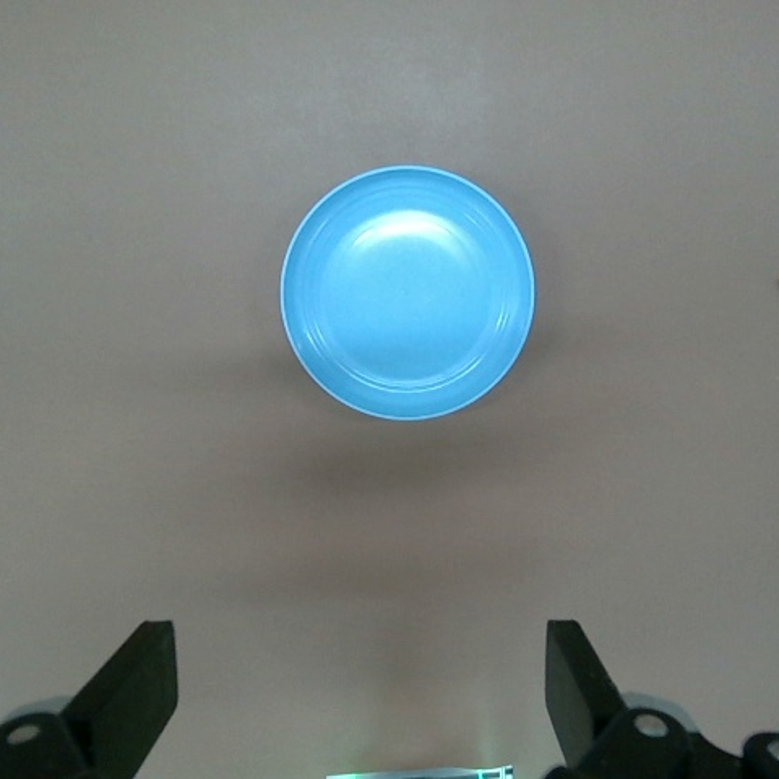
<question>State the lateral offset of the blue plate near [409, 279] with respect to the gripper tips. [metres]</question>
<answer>right 0.015 m</answer>
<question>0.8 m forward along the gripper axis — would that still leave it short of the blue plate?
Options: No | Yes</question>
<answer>No</answer>
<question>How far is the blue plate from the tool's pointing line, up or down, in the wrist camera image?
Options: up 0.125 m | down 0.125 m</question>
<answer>up 0.125 m</answer>
